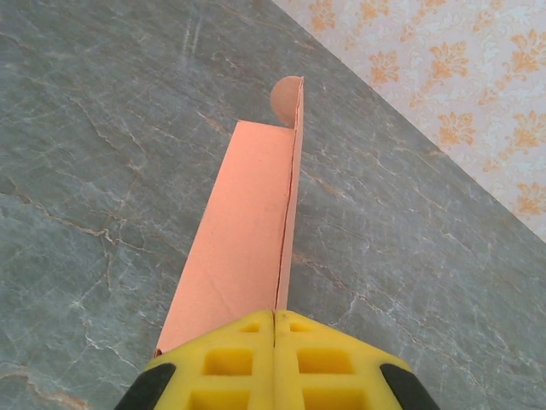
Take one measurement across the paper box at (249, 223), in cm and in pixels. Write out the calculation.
Real size ≈ 4.6 cm
Endpoints: (206, 208), (292, 238)
Size in pixels = sqrt((292 - 206)^2 + (238 - 208)^2) = 91 px
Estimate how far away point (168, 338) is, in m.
0.122
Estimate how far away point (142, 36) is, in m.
0.398
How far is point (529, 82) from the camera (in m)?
0.406
